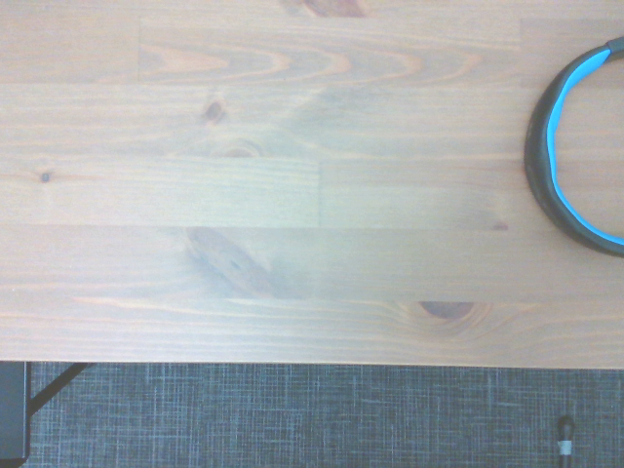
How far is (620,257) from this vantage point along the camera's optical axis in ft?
1.22

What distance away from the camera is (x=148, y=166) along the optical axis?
377 mm

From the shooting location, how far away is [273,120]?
379mm

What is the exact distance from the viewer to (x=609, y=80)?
0.38 metres

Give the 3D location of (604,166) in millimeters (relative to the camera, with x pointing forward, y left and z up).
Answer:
(377, -185, 44)

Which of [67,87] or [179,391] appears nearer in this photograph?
[67,87]

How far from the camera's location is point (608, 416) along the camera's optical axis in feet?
3.56

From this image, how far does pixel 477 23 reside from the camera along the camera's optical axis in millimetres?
382

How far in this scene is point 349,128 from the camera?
1.243 feet

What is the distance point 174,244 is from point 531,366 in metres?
0.24

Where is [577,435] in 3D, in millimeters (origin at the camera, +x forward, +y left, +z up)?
(1081, -482, -363)

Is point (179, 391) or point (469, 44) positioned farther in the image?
point (179, 391)

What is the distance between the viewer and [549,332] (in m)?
0.37

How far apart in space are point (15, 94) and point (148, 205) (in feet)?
0.36

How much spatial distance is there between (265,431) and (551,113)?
2.814 feet

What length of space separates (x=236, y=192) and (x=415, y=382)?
789mm

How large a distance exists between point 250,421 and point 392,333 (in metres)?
0.79

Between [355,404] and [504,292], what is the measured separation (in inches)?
29.28

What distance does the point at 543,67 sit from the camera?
0.38 m

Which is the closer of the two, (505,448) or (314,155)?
(314,155)

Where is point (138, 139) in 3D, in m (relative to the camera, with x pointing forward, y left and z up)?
(0.378, 0.110, 0.061)
